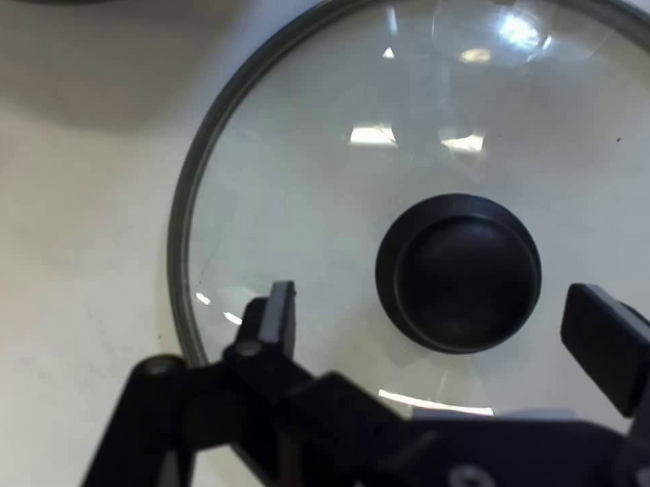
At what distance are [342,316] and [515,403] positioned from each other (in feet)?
0.287

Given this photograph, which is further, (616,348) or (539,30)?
(539,30)

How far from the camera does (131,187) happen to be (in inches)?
9.61

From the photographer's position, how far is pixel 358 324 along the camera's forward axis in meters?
0.232

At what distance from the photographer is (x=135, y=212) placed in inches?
9.64

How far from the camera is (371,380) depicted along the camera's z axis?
23.3cm

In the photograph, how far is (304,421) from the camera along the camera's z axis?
0.295 ft

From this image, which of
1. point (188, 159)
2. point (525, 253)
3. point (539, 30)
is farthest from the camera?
point (188, 159)

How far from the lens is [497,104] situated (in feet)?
0.705

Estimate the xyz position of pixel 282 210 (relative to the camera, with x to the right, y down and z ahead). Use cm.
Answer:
(-2.0, -1.6, 23.3)

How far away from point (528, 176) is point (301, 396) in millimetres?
164

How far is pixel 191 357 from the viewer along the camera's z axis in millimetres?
241

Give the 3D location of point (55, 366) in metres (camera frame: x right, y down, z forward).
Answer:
(-0.138, 0.063, 0.257)

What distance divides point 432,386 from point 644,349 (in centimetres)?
11.7

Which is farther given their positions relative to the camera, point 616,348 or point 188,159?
point 188,159

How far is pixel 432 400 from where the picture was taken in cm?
22.9

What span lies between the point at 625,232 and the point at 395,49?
127 millimetres

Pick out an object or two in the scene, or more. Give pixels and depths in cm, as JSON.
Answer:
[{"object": "knob", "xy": [467, 281], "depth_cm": 17.5}]
